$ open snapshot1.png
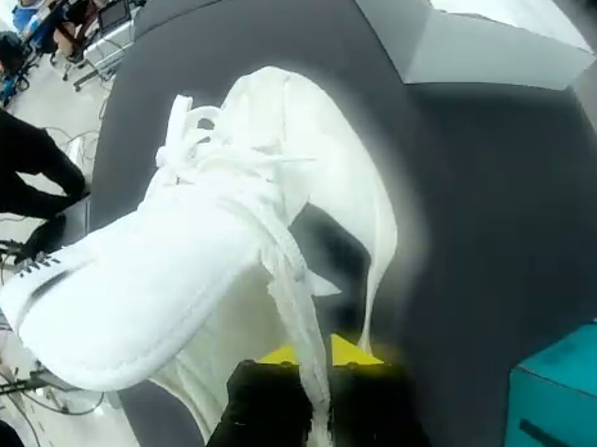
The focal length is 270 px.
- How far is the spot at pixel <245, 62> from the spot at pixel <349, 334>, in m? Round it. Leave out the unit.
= 0.29
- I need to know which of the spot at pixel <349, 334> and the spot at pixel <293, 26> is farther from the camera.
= spot at pixel <293, 26>
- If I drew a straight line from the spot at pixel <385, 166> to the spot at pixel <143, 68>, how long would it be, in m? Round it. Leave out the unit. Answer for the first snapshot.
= 0.35
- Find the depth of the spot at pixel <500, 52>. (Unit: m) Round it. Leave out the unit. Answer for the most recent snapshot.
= 0.17
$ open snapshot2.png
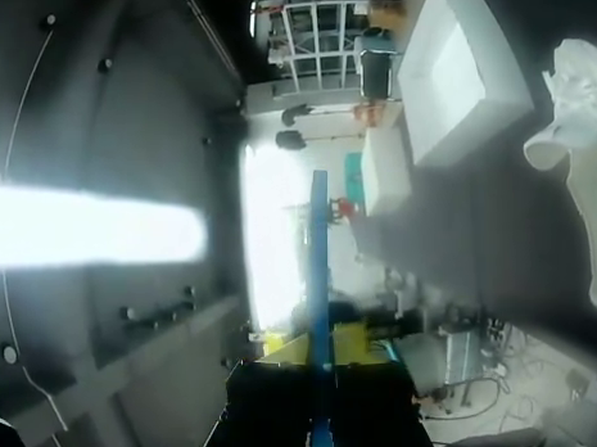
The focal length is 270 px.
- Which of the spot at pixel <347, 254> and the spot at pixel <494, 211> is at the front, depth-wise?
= spot at pixel <494, 211>
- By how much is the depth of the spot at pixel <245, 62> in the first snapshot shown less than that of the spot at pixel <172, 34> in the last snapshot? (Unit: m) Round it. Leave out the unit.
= 2.44
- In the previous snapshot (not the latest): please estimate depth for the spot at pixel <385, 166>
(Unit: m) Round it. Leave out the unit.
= 0.22
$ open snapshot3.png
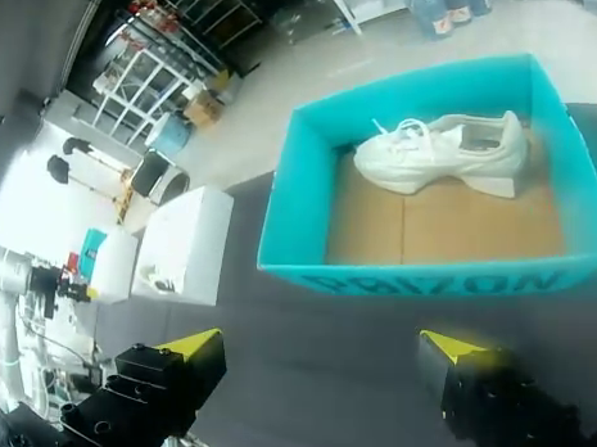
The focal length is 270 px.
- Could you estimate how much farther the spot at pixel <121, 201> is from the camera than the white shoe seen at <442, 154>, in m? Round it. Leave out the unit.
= 3.61
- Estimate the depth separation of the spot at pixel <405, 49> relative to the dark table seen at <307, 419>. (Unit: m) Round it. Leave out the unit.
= 1.32
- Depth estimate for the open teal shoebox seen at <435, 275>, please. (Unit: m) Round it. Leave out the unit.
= 0.23
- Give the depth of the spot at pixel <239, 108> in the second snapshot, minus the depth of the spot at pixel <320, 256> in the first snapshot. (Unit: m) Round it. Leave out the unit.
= 4.56
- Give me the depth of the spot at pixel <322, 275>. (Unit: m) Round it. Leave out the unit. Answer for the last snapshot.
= 0.31
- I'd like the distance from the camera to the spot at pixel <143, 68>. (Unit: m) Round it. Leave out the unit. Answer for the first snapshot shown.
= 0.29
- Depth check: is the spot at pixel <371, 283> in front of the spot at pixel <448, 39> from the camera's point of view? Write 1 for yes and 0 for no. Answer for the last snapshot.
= 1
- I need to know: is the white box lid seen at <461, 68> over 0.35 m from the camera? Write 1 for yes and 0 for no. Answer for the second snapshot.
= 1
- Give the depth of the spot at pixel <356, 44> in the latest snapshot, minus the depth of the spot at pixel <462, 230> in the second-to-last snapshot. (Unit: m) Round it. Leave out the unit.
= 1.51
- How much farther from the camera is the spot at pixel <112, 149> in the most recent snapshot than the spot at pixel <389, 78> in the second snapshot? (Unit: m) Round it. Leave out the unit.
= 2.31
